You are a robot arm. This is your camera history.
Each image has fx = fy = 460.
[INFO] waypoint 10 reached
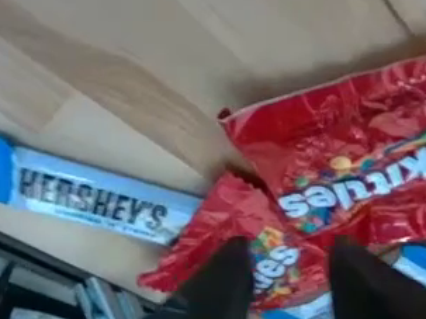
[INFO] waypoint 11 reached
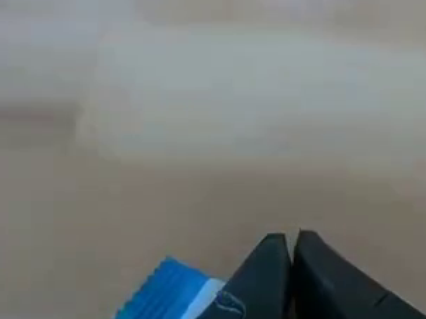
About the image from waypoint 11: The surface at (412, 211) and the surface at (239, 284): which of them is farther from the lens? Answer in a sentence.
Ranking the surface at (412, 211) and the surface at (239, 284) by depth, the farther comes out as the surface at (412, 211).

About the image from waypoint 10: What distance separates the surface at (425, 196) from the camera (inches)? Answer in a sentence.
Relative to the camera, the surface at (425, 196) sits at a depth of 6.3 in.

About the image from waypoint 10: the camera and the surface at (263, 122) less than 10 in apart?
Yep.

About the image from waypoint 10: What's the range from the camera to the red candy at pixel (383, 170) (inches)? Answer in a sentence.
The red candy at pixel (383, 170) sits 6.0 in from the camera.

